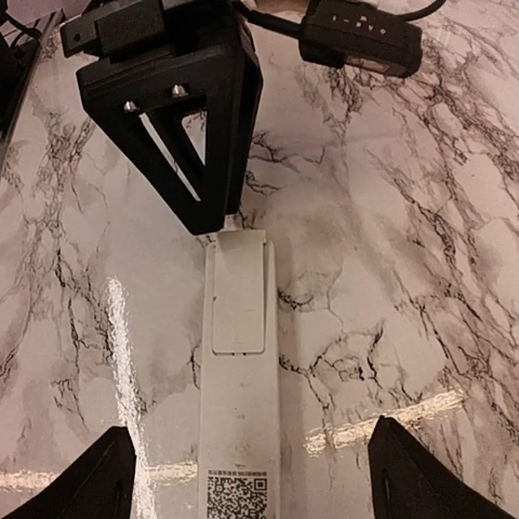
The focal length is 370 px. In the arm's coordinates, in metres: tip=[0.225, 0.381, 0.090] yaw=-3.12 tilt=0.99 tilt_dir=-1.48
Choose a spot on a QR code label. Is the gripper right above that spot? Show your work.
QR code label: pixel (237, 494)
Where the gripper would land: (264, 446)
Gap right in the picture ≈ -0.012 m
Gap up in the picture ≈ -0.021 m
Picture right, in the arm's axes = (cos(yaw), sin(yaw)) = (cos(-3.12), sin(-3.12)) = (-1.000, -0.022)
Picture up, in the arm's axes = (-sin(yaw), cos(yaw)) = (0.022, -1.000)
Move = gap right × picture right + gap up × picture up = -0.012 × (-1.000, -0.022) + (-0.021) × (0.022, -1.000) = (0.012, 0.021) m
Goal = tip + move = (0.225, 0.381) + (0.012, 0.021) = (0.237, 0.402) m
Length of the move = √(0.012² + 0.021²) = 0.024 m
Lined up (within 0.02 m)? 0.024 ≥ 0.02, so no
